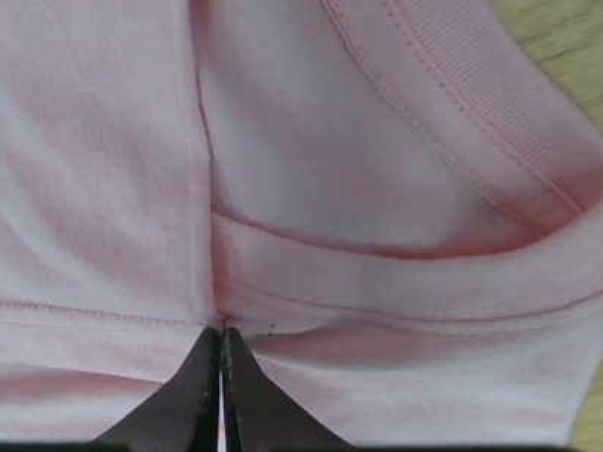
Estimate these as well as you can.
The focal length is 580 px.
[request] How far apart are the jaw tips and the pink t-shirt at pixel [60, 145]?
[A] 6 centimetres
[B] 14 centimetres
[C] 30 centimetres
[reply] [A]
